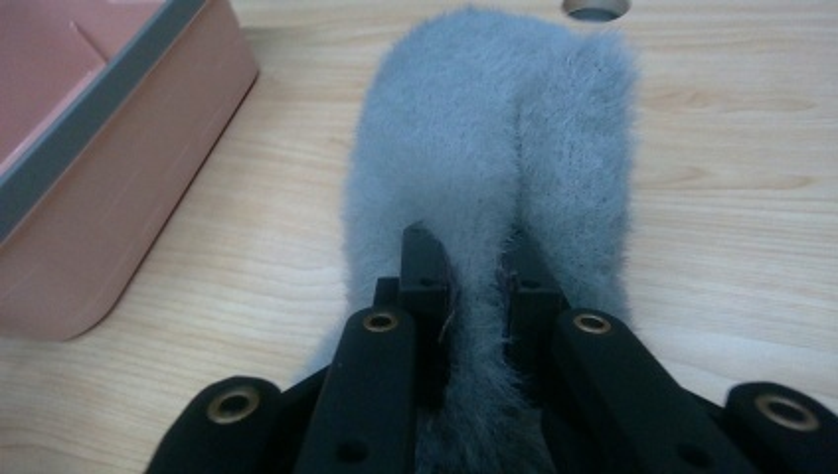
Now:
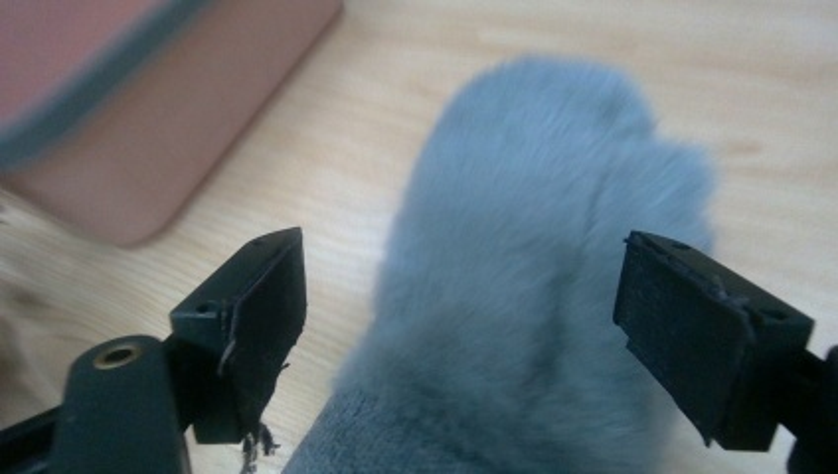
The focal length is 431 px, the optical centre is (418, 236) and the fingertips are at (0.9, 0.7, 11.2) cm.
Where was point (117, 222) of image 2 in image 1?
[55, 317]
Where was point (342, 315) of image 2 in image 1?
[300, 368]
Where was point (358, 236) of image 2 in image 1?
[306, 289]
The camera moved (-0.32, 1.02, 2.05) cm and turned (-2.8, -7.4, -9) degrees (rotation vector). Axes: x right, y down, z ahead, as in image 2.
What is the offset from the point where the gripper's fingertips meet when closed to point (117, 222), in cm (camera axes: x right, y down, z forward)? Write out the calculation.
Match in image 1: (55, 317)
Lens distortion: small
Without the rotation = (55, 317) rotated by (2.8, 7.4, 9) degrees = (137, 241)
Disparity in x = 137 − 117 = 20 px
Pixels from centre = 137 − 418 = -281 px
Depth = (focal length × move right − pixels from centre × move ahead) / disparity = (431 × (-0.32) − (-281) × 2.05) / 20 = (-137.92 − (-576.05)) / 20 = 438.13 / 20 = 21.9 cm
Right of the camera = (x − centre x) × depth / focal length = (117 − 418) × 21.9 / 431 = -15.3 cm
Down from the camera = (y − centre y) × depth / focal length = (222 − 236) × 21.9 / 431 = -0.7 cm
From the fingertips = (right, down, depth) − fingertips = (-15.3, -0.7, 21.9) − (0.9, 0.7, 11.2) = (-16.2, -1.4, 10.7) cm
Between the fingers? no
